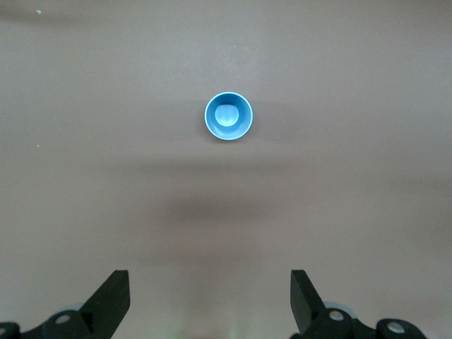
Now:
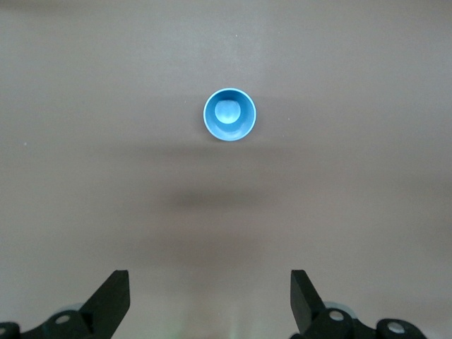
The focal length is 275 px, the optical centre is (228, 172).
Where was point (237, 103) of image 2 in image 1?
[236, 107]
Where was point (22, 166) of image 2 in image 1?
[34, 166]
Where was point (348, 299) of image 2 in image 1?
[345, 297]
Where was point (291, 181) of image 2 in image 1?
[287, 181]
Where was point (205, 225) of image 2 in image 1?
[206, 223]
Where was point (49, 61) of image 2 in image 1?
[63, 69]
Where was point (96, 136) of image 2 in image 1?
[104, 138]
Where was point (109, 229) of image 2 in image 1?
[114, 228]
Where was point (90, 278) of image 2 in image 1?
[95, 276]
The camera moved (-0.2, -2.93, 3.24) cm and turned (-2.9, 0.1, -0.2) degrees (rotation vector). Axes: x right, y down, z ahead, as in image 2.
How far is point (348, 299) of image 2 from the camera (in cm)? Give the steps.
In image 1: (345, 297)
Lens distortion: small
With the camera's turn undone = (345, 297) rotated by (2.9, -0.1, 0.2) degrees = (342, 281)
Shift in y = 281 − 299 = -18 px
Pixels from centre = 281 − 172 = 109 px
Depth = (focal length × move down − pixels from centre × move ahead) ÷ shift = (275 × (-2.93) − 109 × 3.24) ÷ (-18) = (-805.75 − 353.16) ÷ (-18) = -1158.91 ÷ (-18) = 64.4 cm
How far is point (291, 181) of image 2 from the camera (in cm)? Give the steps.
In image 1: (287, 181)
Lens distortion: small
With the camera's turn undone = (287, 181) rotated by (2.9, -0.1, 0.2) degrees = (286, 167)
Shift in y = 167 − 181 = -14 px
Pixels from centre = 167 − 172 = -5 px
Depth = (focal length × move down − pixels from centre × move ahead) ÷ shift = (275 × (-2.93) − (-5) × 3.24) ÷ (-14) = (-805.75 − (-16.2)) ÷ (-14) = -789.55 ÷ (-14) = 56.4 cm
